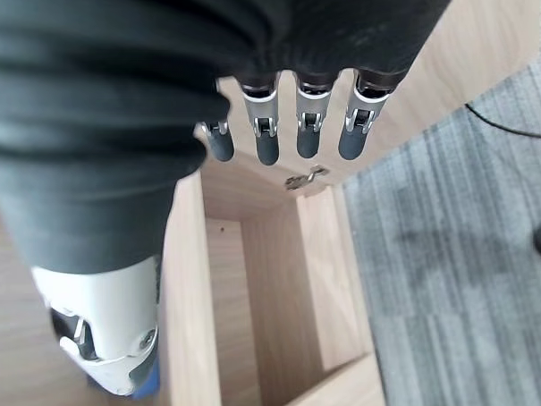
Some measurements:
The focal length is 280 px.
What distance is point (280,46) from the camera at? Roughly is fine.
3 inches

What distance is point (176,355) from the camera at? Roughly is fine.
16 inches

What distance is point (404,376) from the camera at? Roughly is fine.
24 inches

